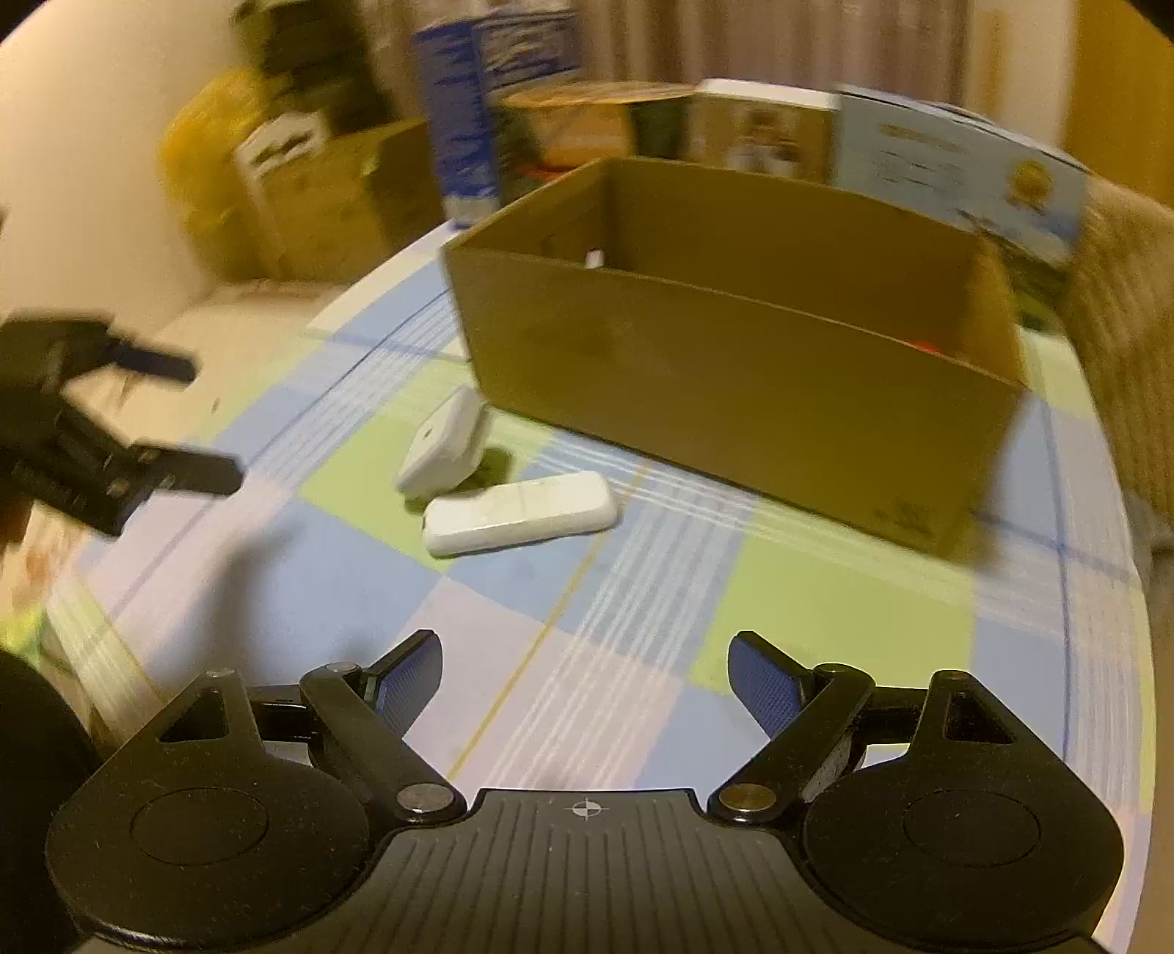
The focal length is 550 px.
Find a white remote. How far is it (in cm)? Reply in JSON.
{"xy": [564, 505], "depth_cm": 31.0}
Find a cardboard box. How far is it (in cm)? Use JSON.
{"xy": [748, 352], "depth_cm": 25.0}
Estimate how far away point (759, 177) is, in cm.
35.5
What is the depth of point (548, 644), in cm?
27.1
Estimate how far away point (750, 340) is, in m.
0.24
